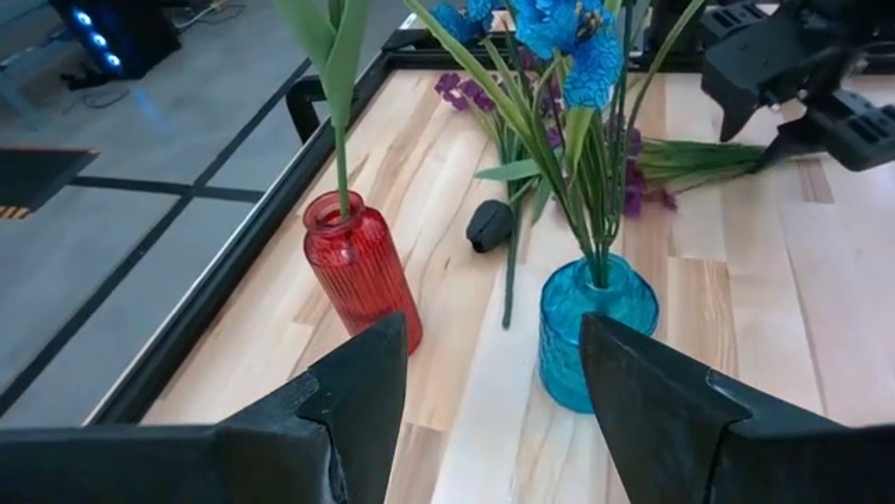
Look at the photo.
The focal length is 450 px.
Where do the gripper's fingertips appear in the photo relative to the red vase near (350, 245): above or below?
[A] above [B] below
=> B
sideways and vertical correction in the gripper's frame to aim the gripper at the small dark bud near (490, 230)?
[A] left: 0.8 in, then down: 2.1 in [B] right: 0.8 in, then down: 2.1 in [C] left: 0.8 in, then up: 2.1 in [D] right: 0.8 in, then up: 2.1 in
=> B
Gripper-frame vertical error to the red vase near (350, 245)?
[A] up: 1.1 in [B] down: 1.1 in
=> B
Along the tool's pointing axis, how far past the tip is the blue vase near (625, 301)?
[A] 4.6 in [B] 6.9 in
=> A
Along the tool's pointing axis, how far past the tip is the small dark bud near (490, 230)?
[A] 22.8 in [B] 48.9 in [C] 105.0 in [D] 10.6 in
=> D
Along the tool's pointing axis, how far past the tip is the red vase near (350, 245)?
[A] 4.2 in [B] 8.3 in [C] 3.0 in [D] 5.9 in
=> D
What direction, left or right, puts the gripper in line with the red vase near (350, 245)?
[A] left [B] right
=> A
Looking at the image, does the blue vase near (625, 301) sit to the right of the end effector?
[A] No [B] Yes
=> B
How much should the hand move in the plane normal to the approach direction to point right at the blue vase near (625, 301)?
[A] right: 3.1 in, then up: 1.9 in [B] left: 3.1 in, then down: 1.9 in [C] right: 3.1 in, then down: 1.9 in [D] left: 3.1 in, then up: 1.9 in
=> C
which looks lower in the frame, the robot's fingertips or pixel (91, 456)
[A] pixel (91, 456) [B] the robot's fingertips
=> A
